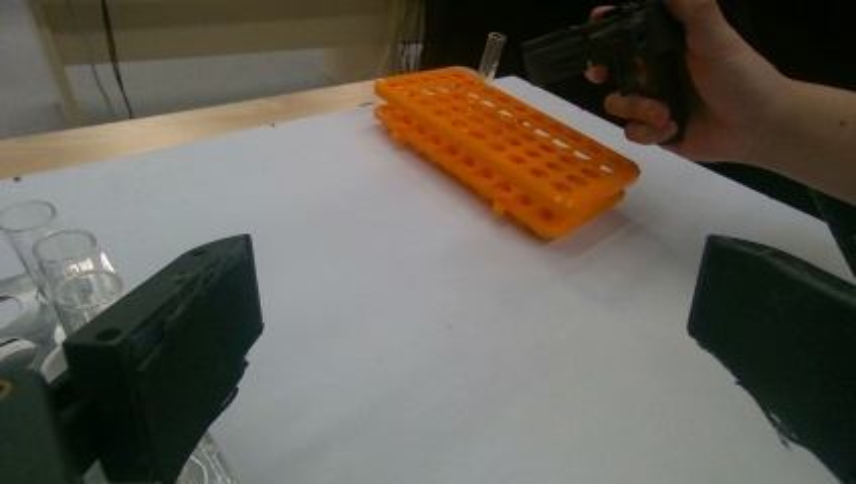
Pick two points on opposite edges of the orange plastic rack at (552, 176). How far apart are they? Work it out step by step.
Real span: about 24.5 cm
Edges: (376, 83), (602, 208)
Span in the image = sqrt((602 - 376)^2 + (208 - 83)^2) = 258 px
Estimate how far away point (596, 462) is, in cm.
22.3
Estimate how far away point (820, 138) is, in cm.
30.6
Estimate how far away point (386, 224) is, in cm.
34.4
